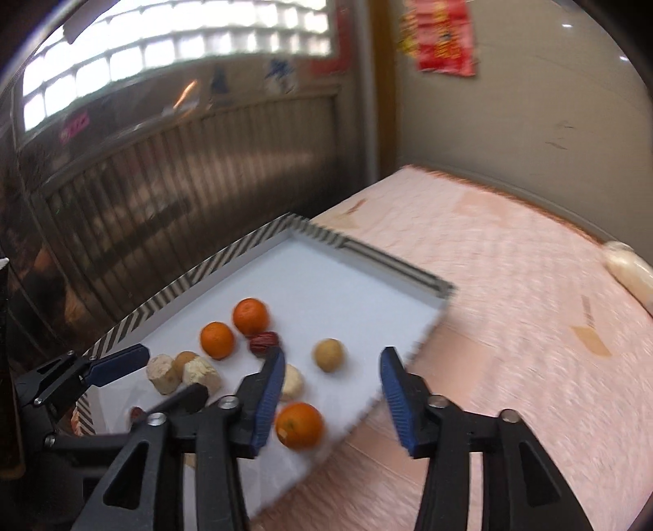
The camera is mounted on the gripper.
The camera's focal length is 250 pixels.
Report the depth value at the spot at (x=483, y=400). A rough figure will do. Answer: 0.15 meters
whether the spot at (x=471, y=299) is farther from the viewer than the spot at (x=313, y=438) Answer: yes
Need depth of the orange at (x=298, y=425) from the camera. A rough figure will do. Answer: 0.12 meters
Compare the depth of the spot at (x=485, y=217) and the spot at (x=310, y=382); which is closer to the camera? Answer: the spot at (x=310, y=382)
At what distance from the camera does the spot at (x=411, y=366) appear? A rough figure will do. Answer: 0.18 meters
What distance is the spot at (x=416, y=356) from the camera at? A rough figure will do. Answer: 0.19 meters
